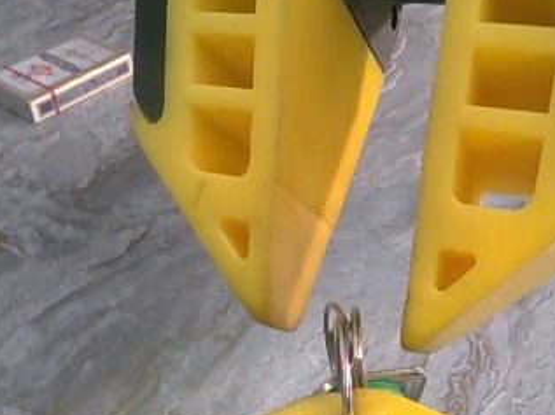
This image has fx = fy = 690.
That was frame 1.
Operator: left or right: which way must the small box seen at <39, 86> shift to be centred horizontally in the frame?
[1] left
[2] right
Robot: 2
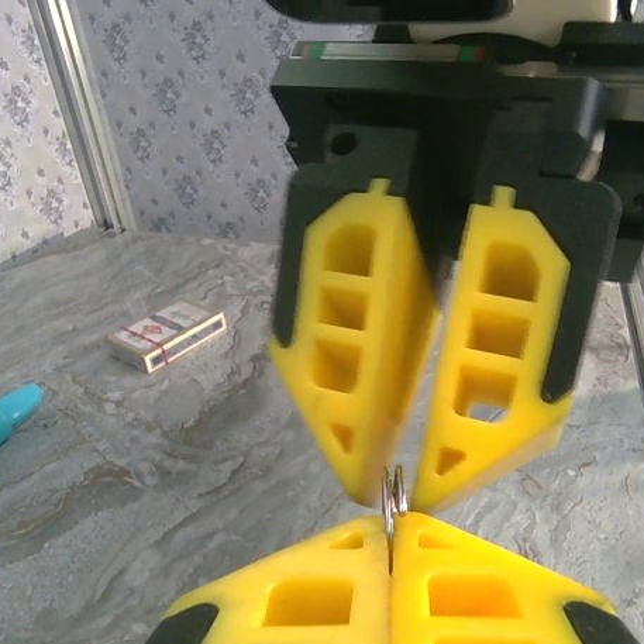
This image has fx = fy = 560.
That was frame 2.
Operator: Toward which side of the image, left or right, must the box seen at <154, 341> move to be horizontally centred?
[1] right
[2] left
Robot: 1
